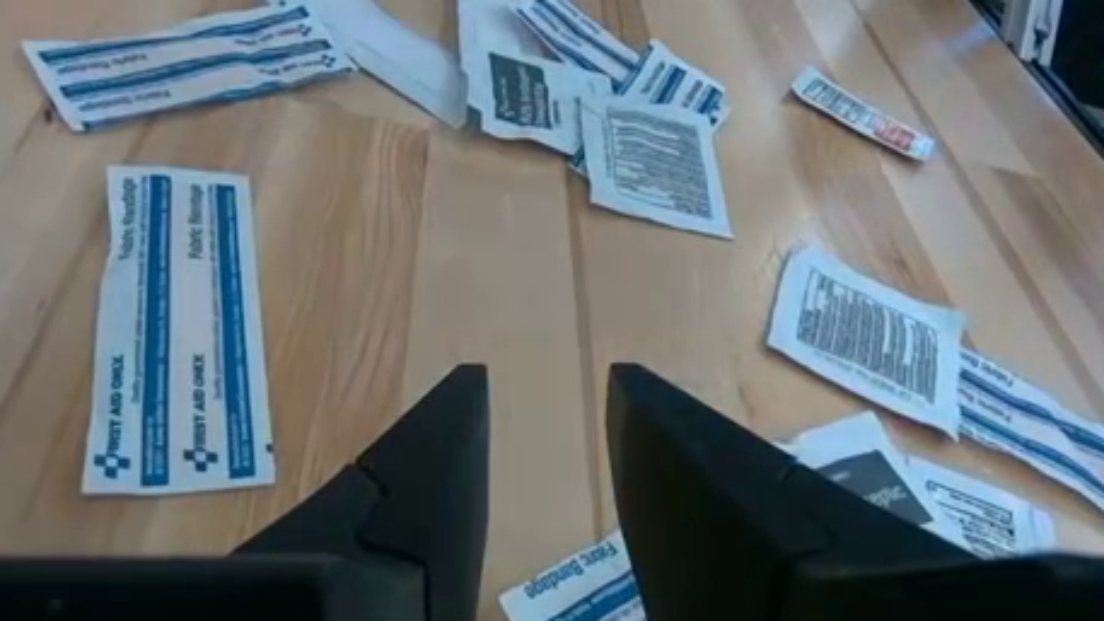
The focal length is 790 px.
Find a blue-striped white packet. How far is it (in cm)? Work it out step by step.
Position in the image: (177, 440)
Endpoints: (97, 331), (262, 331)
Apparent size = 262 − 97 = 165 px
Physical size ≈ 3.4 cm
Depth = focal length × physical size ÷ apparent size = 790 × 3.4 ÷ 165 = 16.3 cm
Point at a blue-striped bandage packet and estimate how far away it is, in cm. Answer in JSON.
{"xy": [564, 27], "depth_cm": 29.8}
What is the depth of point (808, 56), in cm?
35.2
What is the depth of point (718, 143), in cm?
28.2
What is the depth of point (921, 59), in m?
0.388
